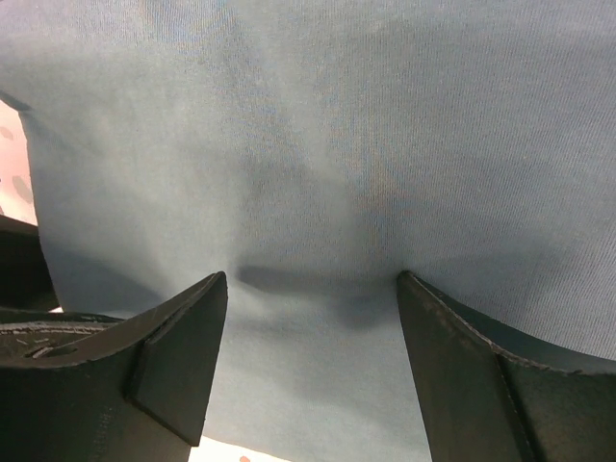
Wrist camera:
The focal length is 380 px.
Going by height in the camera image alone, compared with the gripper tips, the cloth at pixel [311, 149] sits higher.
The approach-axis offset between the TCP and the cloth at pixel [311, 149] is 23 mm.
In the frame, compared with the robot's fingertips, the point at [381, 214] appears higher.
